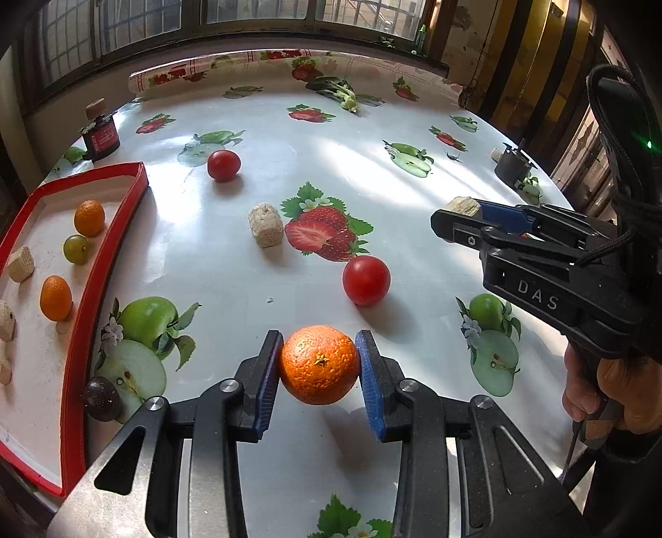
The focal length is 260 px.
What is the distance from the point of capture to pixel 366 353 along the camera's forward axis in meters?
0.101

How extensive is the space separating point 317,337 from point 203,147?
28.4 cm

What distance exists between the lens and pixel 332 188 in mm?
243

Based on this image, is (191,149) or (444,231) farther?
(191,149)

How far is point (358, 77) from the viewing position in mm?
501

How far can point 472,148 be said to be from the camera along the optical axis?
1.312 feet

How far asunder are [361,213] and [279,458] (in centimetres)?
20.4

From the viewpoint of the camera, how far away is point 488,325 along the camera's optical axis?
0.580 ft

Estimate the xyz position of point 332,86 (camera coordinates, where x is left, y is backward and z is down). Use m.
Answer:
(-0.028, -0.425, -0.380)

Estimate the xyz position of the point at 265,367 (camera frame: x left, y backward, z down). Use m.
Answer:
(0.020, -0.091, 0.036)

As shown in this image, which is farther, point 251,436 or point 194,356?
point 194,356

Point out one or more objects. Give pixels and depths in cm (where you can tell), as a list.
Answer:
- glossy fruit-print table (414, 186): 27.1 cm
- red-rimmed white tray (73, 331)
- small dark purple round fruit (101, 399)

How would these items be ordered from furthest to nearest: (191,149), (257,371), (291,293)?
(191,149), (291,293), (257,371)

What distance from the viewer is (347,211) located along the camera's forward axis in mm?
227

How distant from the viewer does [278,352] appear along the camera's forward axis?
0.107 meters

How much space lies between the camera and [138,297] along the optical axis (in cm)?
15.3

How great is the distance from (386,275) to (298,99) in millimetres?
411

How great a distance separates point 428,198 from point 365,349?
22.1cm
